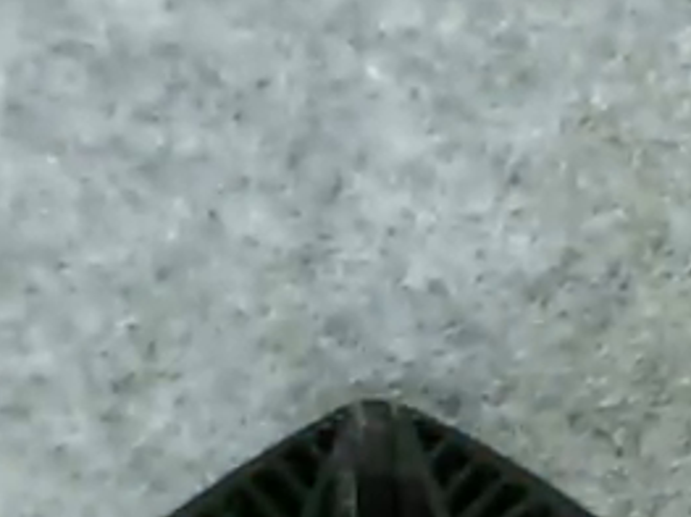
<question>Between the spot at <476, 95> and the spot at <392, 135>, how far is it? Use centimetres.</question>
<answer>0.9cm</answer>
<question>What is the true 3D distance from the spot at <390, 434> to the spot at <560, 355>? Use centimetres.</question>
<answer>2.0cm</answer>
<question>what is distance of the spot at <64, 158> to the camera
Options: 85.4cm | 22.0cm | 11.2cm | 43.3cm</question>
<answer>11.2cm</answer>
<question>depth from camera for the spot at <560, 355>
Options: 8.0cm | 12.3cm</question>
<answer>12.3cm</answer>
<question>From this vantage point, how far off is the spot at <169, 334>?
Options: 24.7cm | 11.7cm</question>
<answer>11.7cm</answer>
<question>How far off is the spot at <200, 447> from the spot at <64, 158>?
Options: 6.2cm | 3.2cm</question>
<answer>3.2cm</answer>
<question>The spot at <200, 447> is how far from the camera?
Options: 7.4cm | 12.1cm</question>
<answer>12.1cm</answer>
<question>What depth would a depth sensor at the camera report for the spot at <476, 95>?
Options: 3.0cm | 1.5cm | 11.4cm | 5.8cm</question>
<answer>11.4cm</answer>
